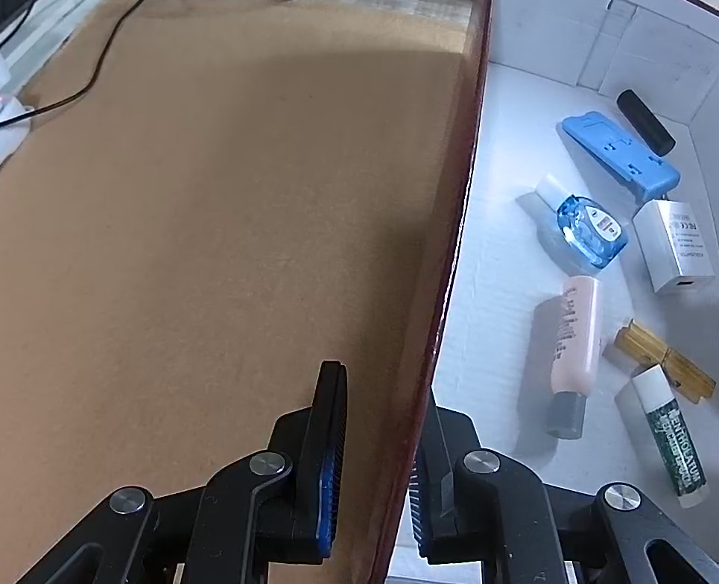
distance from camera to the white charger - 19.4 cm
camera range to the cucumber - No cucumber in view
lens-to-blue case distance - 23.0 cm
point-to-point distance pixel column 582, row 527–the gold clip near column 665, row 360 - 15.3 cm
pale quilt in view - No
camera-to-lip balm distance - 16.3 cm
